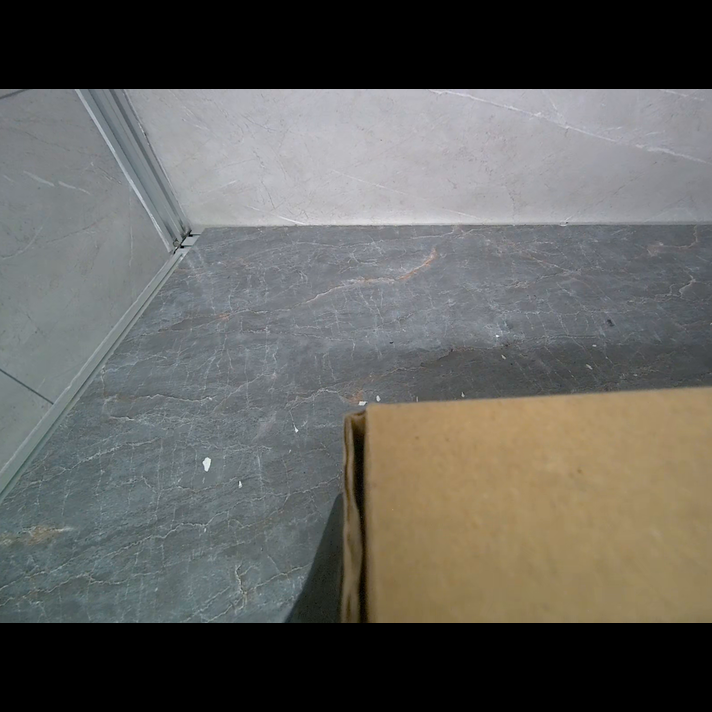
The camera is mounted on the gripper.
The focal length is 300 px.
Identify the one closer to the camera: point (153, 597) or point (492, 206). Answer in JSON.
{"value": "point (153, 597)"}
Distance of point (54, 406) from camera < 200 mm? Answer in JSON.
{"value": false}
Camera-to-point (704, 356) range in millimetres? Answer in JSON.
{"value_mm": 259}
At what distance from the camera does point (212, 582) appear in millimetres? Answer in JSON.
{"value_mm": 197}
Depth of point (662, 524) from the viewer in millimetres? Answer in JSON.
{"value_mm": 54}
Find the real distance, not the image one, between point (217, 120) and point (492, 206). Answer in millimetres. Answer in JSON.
{"value_mm": 389}
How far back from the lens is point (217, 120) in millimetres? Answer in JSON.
{"value_mm": 380}
